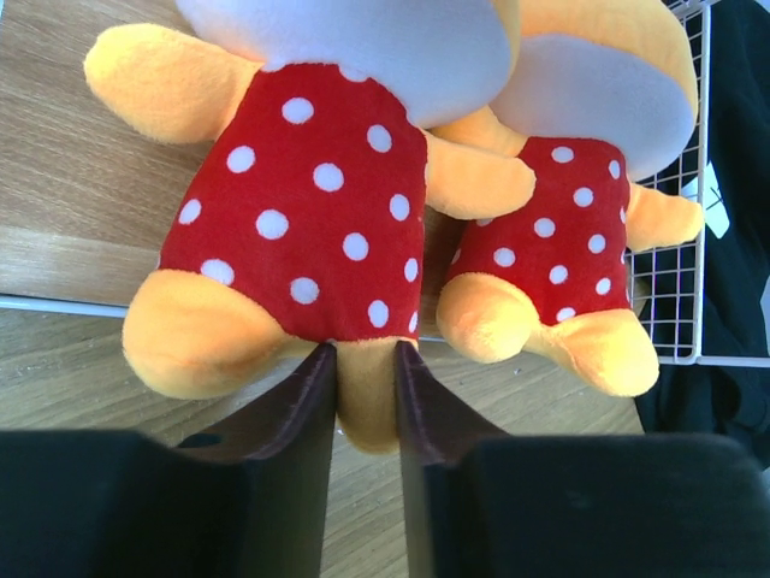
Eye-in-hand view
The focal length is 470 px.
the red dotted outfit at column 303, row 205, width Probably around 6.7 centimeters.
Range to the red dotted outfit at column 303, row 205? That's 12.6 centimeters.
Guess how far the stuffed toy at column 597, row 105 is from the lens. I'd estimate 18.8 centimeters.
